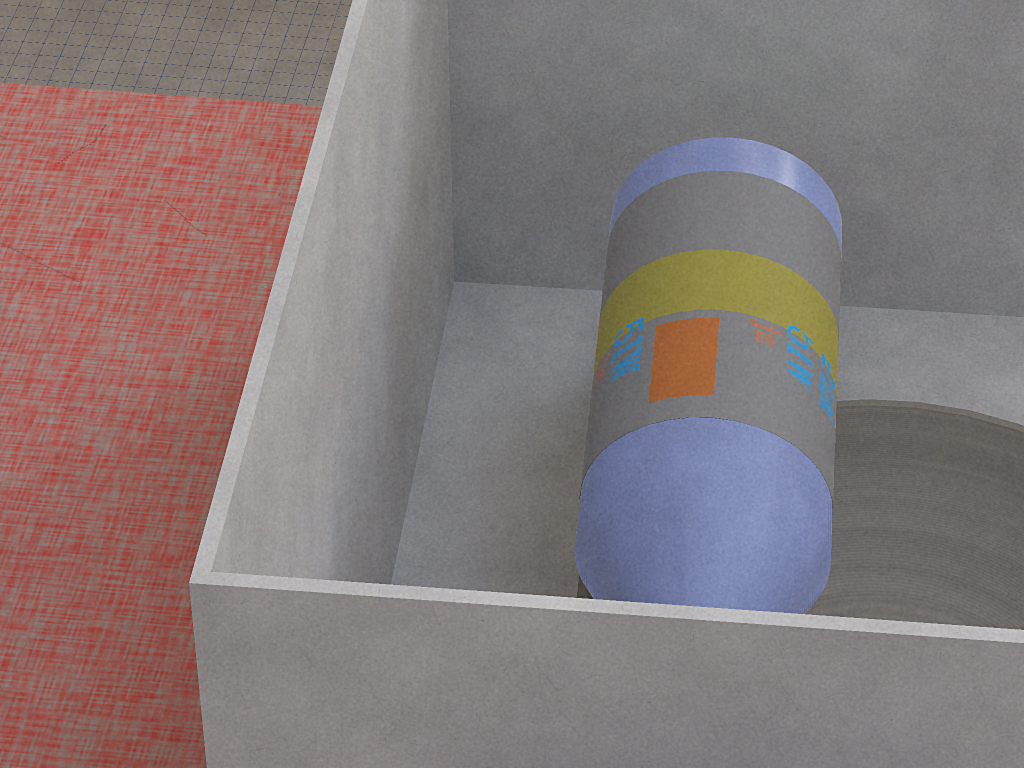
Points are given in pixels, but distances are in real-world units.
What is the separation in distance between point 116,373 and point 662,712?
440 millimetres

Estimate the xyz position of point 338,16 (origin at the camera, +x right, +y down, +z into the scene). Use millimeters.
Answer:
(-149, -315, 2759)

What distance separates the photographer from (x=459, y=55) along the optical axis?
1.086 meters

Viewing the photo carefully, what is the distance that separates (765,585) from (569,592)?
185 millimetres

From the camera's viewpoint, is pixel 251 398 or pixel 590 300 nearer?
pixel 251 398

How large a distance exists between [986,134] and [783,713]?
41.6cm

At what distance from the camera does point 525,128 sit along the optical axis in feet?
3.615

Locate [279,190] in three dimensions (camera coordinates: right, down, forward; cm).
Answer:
(-8.6, -7.2, 119.6)

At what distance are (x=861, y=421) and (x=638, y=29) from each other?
0.158 m

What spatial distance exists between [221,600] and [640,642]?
3.64 inches

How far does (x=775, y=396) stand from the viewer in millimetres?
871

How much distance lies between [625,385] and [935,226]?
26.0cm

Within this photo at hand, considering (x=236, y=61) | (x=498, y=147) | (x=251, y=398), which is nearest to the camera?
(x=251, y=398)

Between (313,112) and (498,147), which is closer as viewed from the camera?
(498,147)

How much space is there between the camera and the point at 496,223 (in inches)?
44.44

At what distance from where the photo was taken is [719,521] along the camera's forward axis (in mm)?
841

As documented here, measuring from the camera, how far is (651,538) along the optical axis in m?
0.844

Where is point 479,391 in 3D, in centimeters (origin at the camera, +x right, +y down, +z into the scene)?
(-1.1, 0.3, 109.9)

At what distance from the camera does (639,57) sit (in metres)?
1.079

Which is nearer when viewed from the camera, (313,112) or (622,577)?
(622,577)

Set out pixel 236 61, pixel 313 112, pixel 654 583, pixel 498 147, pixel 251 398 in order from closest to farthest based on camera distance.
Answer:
pixel 251 398, pixel 654 583, pixel 498 147, pixel 313 112, pixel 236 61

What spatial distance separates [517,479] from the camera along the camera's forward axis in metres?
1.063

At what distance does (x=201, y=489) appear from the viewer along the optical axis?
1065 mm
